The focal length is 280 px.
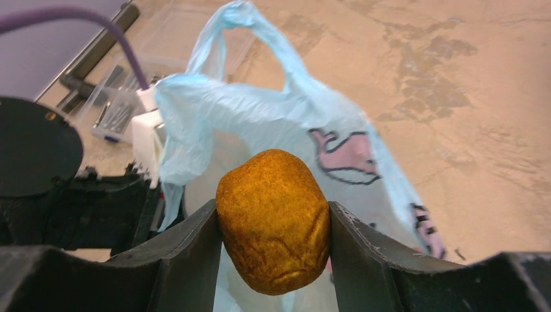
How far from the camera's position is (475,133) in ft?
1.11

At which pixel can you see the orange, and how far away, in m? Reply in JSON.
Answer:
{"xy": [273, 218], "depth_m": 0.117}

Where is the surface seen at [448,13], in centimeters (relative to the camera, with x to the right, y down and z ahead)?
(24.5, -21.4, 40.9)

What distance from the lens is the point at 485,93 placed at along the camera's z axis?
354 mm

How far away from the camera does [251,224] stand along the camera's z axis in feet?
0.38

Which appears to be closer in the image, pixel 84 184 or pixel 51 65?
pixel 84 184

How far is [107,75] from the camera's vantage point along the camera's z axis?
459 millimetres

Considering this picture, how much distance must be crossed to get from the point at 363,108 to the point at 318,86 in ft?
0.71

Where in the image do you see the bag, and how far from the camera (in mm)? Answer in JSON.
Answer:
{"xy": [273, 124], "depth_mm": 164}

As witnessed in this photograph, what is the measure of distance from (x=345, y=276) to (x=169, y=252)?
2.57 inches

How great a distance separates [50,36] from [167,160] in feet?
1.73

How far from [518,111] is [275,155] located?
36.2 cm

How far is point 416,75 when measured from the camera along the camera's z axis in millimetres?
381

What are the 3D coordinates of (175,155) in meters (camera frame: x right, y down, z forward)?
(-0.073, -0.003, 0.196)

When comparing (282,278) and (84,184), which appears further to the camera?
(84,184)

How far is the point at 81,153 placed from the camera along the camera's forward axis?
158mm

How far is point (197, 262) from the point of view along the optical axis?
0.300 ft

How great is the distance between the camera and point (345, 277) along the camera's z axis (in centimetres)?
10.5

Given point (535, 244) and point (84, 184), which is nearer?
point (84, 184)
